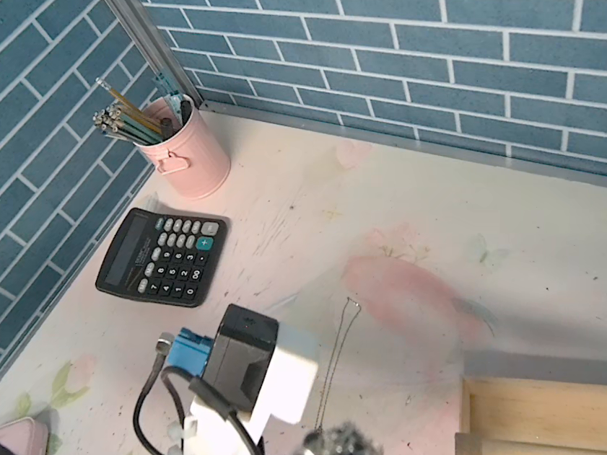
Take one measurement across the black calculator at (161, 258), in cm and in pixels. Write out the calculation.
Real size: about 11.6 cm
Edge pixels: (156, 302), (167, 213)
Size in pixels = sqrt((167 - 156)^2 + (302 - 213)^2) = 90 px
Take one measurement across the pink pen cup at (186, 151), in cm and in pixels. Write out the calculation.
Real size: about 14.6 cm
Edge pixels: (148, 104), (216, 189)
Size in pixels = sqrt((216 - 148)^2 + (189 - 104)^2) = 109 px
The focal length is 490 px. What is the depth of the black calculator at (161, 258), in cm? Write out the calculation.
Distance from the camera = focal length * real size / size in pixels = 490 * 11.6 / 90 = 63.2 cm
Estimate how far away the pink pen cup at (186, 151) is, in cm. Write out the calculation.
Distance from the camera = focal length * real size / size in pixels = 490 * 14.6 / 109 = 65.6 cm
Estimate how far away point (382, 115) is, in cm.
68.2
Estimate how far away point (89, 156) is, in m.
0.759
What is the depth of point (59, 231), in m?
0.743
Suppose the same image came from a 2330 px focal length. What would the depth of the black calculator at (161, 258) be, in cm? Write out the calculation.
Distance from the camera = focal length * real size / size in pixels = 2330 * 11.6 / 90 = 300.3 cm
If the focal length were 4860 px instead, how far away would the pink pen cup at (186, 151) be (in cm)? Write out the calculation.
Distance from the camera = focal length * real size / size in pixels = 4860 * 14.6 / 109 = 651.0 cm
